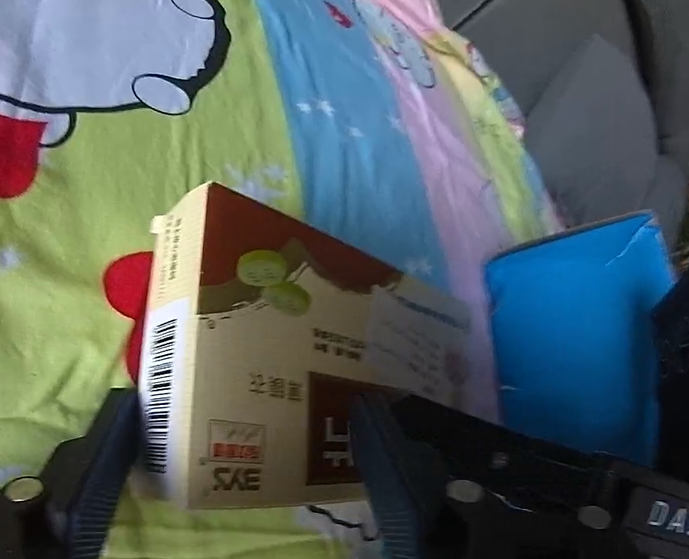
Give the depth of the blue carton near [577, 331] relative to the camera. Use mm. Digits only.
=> 271
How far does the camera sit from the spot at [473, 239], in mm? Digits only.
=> 334
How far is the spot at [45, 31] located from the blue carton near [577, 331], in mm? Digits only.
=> 314
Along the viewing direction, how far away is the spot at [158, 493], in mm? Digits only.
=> 95
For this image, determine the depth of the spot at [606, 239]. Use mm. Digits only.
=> 268
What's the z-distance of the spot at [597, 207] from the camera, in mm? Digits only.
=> 834
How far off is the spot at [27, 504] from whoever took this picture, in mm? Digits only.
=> 61
